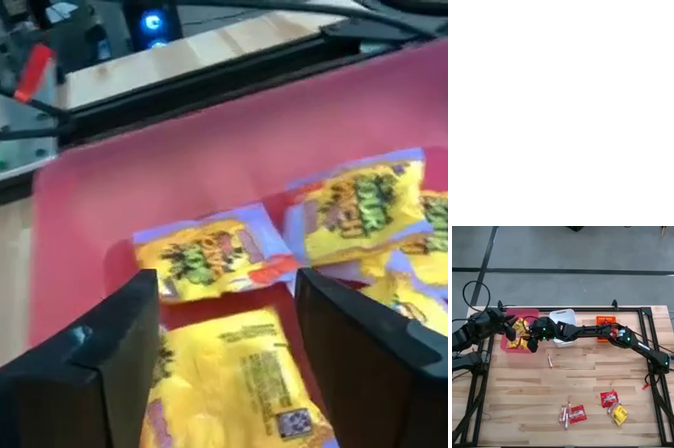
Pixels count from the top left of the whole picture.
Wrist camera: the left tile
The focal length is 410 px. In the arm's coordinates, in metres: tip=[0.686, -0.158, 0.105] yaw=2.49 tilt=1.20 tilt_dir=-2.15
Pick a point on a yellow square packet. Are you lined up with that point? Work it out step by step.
Yellow square packet: at (233, 375)
Going straight down, the gripper lands at: (264, 423)
Offset right in the image ~ -0.009 m
Offset up in the image ~ 0.009 m
Image right, in the arm's axes = (cos(yaw), sin(yaw)) = (cos(2.49), sin(2.49)) = (-0.795, 0.606)
Image up, in the arm's axes = (-sin(yaw), cos(yaw)) = (-0.606, -0.795)
Move = offset right * image right + offset up * image up = -0.009 * (-0.795, 0.606) + 0.009 * (-0.606, -0.795) = (0.002, -0.013) m
Target = tip + move = (0.686, -0.158) + (0.002, -0.013) = (0.688, -0.171) m
Distance to move = sqrt(0.002**2 + (-0.013)**2) = 0.013 m
Lined up (within 0.02 m)? 0.013 < 0.02, so yes
